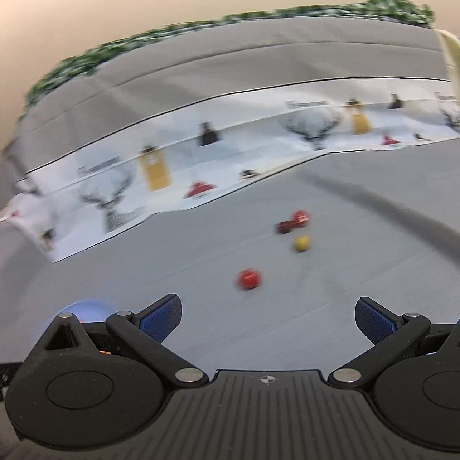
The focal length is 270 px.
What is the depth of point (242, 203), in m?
0.583
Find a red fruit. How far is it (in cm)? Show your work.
Position in the image: (250, 279)
Endpoints: (238, 279), (260, 279)
Apparent size = 260 - 238 = 22 px
True size ≈ 3.3 cm
Distance = focal length · true size / apparent size = 270 · 3.3 / 22 = 40.5 cm
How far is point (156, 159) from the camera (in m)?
0.643
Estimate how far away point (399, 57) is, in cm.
67.6
